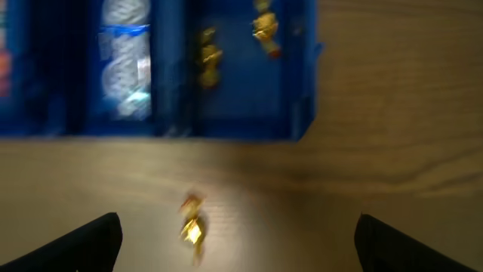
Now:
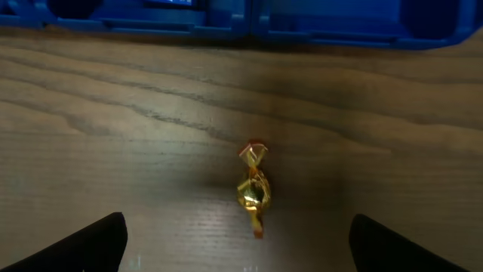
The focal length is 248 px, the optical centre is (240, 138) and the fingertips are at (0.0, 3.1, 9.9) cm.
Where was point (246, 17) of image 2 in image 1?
[177, 130]
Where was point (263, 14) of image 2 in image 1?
[187, 128]
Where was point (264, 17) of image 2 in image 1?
[188, 130]
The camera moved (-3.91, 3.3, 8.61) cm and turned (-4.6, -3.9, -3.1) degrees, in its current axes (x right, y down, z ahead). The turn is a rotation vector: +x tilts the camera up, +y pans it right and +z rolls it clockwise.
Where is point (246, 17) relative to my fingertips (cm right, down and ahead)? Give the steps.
Match in image 1: (177, 130)
Lens distortion: small
With the camera's turn undone = (177, 130) rotated by (4.6, 3.9, 3.1) degrees = (195, 107)
Disparity in y = 107 - 17 = 90 px
Pixels from centre = 107 - 138 = -31 px
Depth = (focal length * move down - pixels from centre * move ahead) / disparity = (248 * 3.3 - (-31) * 8.61) / 90 = (818.4 - (-266.91)) / 90 = 1085.31 / 90 = 12.1 cm
Right of the camera = (x - centre x) * depth / focal length = (246 - 240) * 12.1 / 248 = 0.3 cm
Down from the camera = (y - centre y) * depth / focal length = (17 - 138) * 12.1 / 248 = -5.9 cm
From the fingertips = (right, down, depth) - fingertips = (0.3, -5.9, 12.1) - (0.0, 3.1, 9.9) = (0.3, -9.0, 2.2) cm
Between the fingers? no
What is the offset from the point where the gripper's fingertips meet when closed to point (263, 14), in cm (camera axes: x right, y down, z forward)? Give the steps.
Match in image 1: (187, 128)
Lens distortion: small
With the camera's turn undone = (187, 128) rotated by (4.6, 3.9, 3.1) degrees = (205, 106)
Disparity in y = 106 - 14 = 92 px
Pixels from centre = 106 - 138 = -32 px
Depth = (focal length * move down - pixels from centre * move ahead) / disparity = (248 * 3.3 - (-32) * 8.61) / 92 = (818.4 - (-275.52)) / 92 = 1093.92 / 92 = 11.9 cm
Right of the camera = (x - centre x) * depth / focal length = (263 - 240) * 11.9 / 248 = 1.1 cm
Down from the camera = (y - centre y) * depth / focal length = (14 - 138) * 11.9 / 248 = -6.0 cm
From the fingertips = (right, down, depth) - fingertips = (1.1, -6.0, 11.9) - (0.0, 3.1, 9.9) = (1.1, -9.1, 2.0) cm
Between the fingers? no
